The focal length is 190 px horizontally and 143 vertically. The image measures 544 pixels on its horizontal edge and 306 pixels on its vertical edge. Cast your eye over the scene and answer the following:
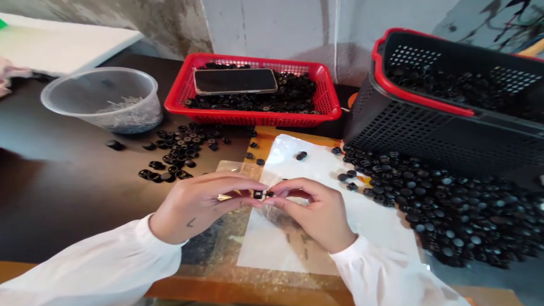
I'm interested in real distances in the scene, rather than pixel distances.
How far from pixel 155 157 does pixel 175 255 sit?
0.217 metres

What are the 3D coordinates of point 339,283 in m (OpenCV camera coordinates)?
(0.091, 0.233, 0.241)

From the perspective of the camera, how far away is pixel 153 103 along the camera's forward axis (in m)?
0.385

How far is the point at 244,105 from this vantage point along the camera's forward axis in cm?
39.0

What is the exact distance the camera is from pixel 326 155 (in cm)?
37.1

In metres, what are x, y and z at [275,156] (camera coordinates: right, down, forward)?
(0.008, 0.010, 0.351)

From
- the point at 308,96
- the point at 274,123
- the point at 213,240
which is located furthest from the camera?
the point at 308,96

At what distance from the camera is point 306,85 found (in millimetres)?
458

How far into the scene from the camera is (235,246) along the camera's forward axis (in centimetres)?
27.0

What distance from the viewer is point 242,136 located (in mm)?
394

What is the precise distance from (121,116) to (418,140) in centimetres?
50.4

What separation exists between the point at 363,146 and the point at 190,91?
36.8cm

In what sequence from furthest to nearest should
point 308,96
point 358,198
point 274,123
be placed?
1. point 308,96
2. point 274,123
3. point 358,198

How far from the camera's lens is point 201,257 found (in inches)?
10.29

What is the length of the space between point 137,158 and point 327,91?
397 mm

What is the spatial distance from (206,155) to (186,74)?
21.2 cm

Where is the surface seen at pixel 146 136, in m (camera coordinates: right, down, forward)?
(-0.230, -0.040, 0.386)

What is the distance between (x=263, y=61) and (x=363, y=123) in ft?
1.000

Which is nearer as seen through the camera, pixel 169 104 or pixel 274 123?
pixel 169 104

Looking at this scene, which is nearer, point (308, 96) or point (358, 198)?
point (358, 198)

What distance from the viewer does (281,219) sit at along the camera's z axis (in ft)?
0.950

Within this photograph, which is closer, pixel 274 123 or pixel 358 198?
pixel 358 198

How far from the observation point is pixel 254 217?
0.962ft
